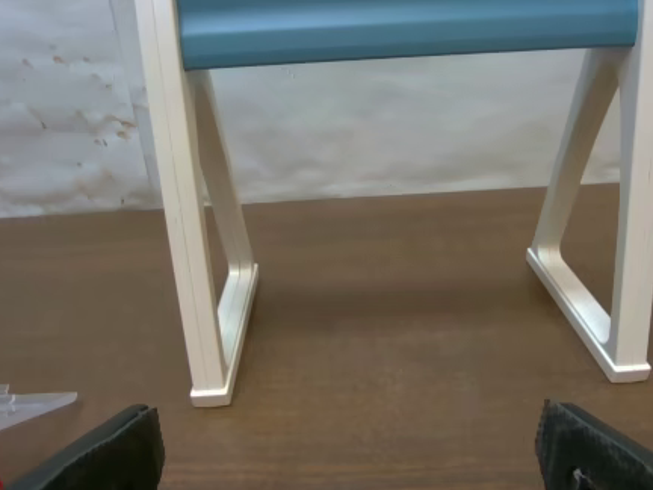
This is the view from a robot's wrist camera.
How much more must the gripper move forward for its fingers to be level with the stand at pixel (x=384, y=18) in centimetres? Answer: about 23.6cm
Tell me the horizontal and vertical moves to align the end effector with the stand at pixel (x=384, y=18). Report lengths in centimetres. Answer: right by 1.4cm / up by 6.0cm
